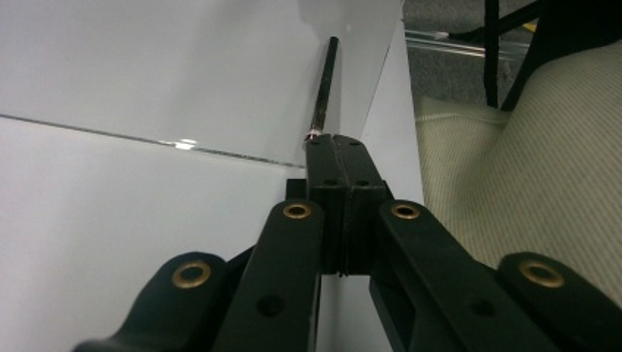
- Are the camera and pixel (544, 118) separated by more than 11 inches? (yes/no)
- No.
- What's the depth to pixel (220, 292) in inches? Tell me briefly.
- Close to 2.2 inches.
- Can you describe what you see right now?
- I see my black gripper with its jaws together over a white surface with a clear sheet on it, a thin dark stick just past the jaw tips, and cream ribbed fabric on the right.
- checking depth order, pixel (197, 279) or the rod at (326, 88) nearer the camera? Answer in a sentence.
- That's pixel (197, 279).
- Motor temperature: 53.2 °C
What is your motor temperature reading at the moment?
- My motor temperature reads 53.2 °C.
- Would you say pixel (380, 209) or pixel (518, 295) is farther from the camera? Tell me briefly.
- pixel (380, 209)
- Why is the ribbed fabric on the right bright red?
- It isn't red; it's cream-coloured.
